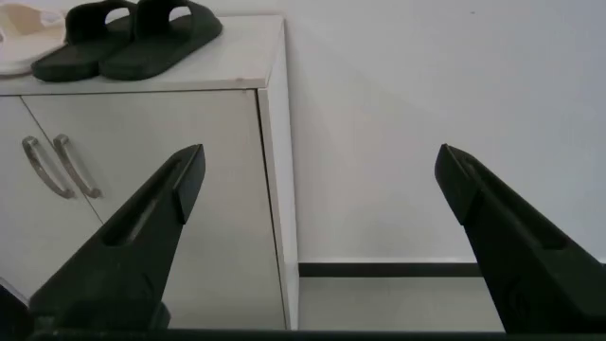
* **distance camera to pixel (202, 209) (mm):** 437
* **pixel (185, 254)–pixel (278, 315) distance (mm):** 250
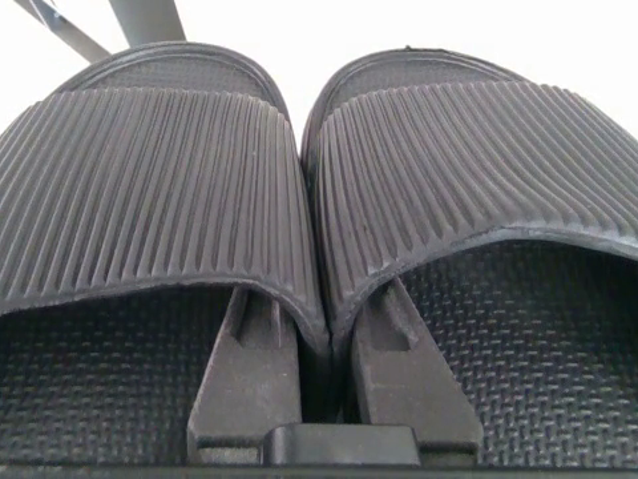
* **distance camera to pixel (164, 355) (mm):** 101
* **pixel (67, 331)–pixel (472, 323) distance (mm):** 93
